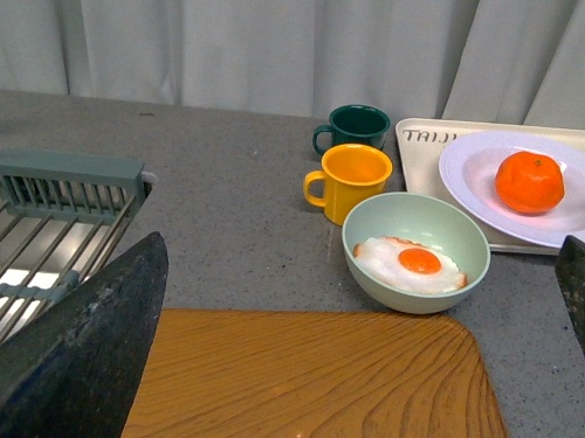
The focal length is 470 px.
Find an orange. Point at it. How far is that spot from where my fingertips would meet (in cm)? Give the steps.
Where the fingertips would meet: at (362, 249), depth ≈ 10.2 cm
Orange: at (530, 187), depth ≈ 51.3 cm
Forward = object depth - fingertip depth = 51.3 - 10.2 = 41.1 cm
Right of the fingertips ≈ 22.7 cm
Down from the fingertips ≈ 0.7 cm
Distance = sqrt(forward^2 + right^2 + down^2) = sqrt(41.1^2 + 22.7^2 + 0.7^2) = 47.0 cm
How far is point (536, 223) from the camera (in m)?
0.520
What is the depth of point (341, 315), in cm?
39.9
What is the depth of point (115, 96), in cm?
71.3
